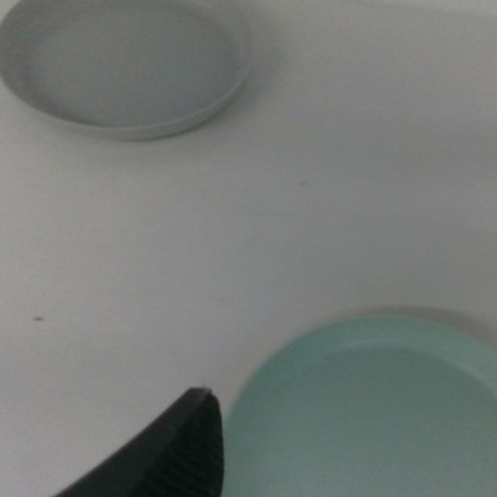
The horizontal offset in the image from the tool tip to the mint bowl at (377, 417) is 14 millimetres right.
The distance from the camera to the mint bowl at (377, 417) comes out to 357 millimetres.
